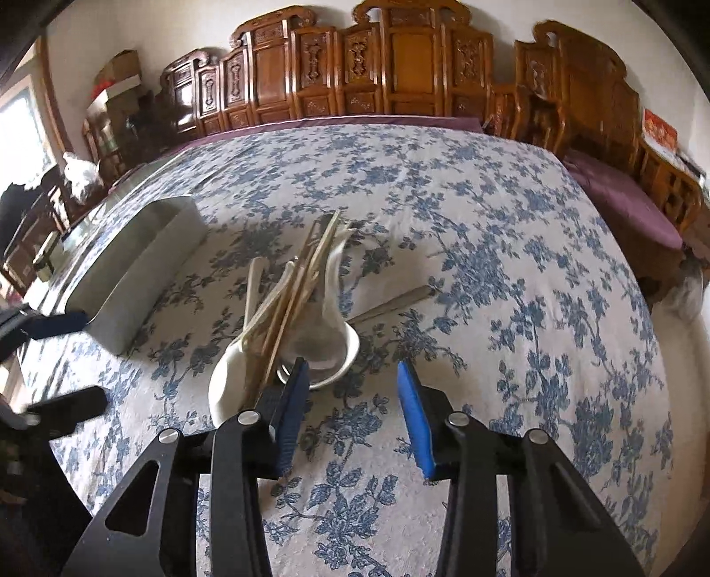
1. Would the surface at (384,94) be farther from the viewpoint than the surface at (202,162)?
Yes.
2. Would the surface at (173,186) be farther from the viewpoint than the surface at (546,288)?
Yes.
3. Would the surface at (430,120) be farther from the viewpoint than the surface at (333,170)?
Yes.
